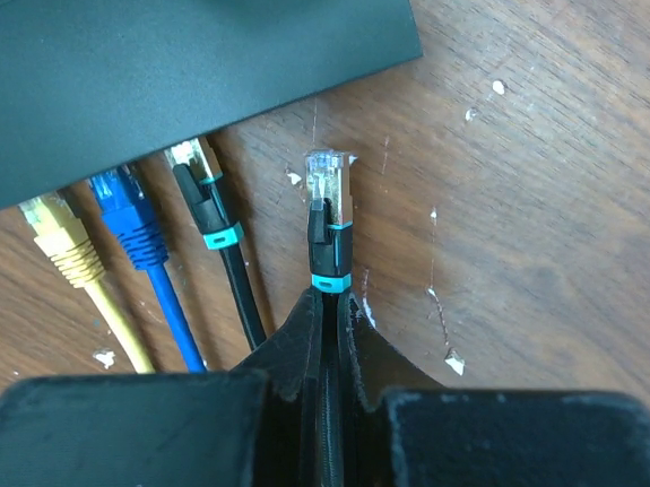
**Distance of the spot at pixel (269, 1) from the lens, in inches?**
It's about 4.1 inches away.

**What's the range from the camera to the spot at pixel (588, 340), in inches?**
6.0 inches.

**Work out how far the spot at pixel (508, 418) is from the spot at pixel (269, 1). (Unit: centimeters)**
They're about 10.4 centimeters apart.

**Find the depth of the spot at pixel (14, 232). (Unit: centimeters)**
The camera is 16.9 centimeters from the spot at pixel (14, 232).

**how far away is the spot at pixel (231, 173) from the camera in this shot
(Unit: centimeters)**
The depth is 14.8 centimeters.

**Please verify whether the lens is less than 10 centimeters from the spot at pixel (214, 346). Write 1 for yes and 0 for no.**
0

